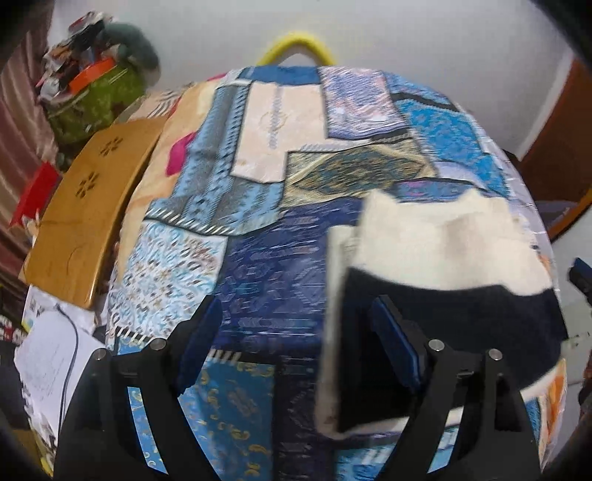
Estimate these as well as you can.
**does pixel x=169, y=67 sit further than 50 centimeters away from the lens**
yes

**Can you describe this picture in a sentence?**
A two-fingered black gripper is held over a bed with a patchwork-patterned cover, on which lies a cream and black piece of cloth, with assorted items around the bed.

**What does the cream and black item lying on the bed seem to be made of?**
It seems to be made of soft fabric.

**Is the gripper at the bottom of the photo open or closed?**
Open

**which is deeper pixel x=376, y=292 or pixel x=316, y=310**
Pixel x=316, y=310, I'd say.

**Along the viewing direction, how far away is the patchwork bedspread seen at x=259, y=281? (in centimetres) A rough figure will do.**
Around 21 centimeters.

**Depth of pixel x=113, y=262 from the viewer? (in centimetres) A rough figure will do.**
Close to 32 centimeters.

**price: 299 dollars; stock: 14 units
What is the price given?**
299 dollars

